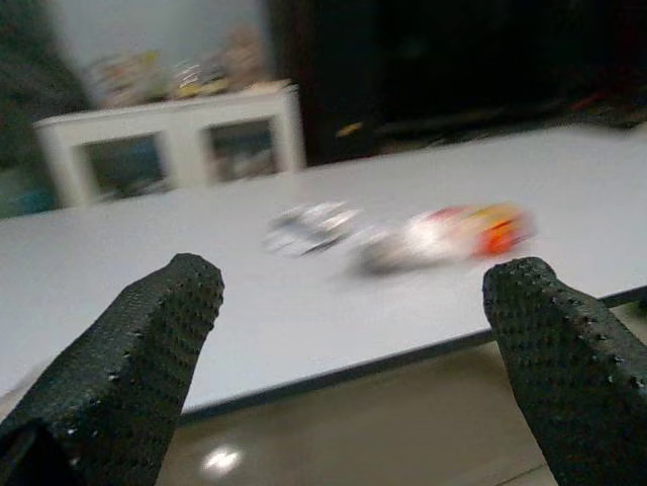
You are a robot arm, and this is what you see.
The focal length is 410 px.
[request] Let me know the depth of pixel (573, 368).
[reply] 2.7 inches.
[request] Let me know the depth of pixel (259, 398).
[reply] 13.0 inches.
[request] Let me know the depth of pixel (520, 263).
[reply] 3.7 inches.
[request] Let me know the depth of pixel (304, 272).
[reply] 19.9 inches.
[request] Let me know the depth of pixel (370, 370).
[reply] 13.8 inches.
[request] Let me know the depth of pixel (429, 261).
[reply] 18.6 inches.
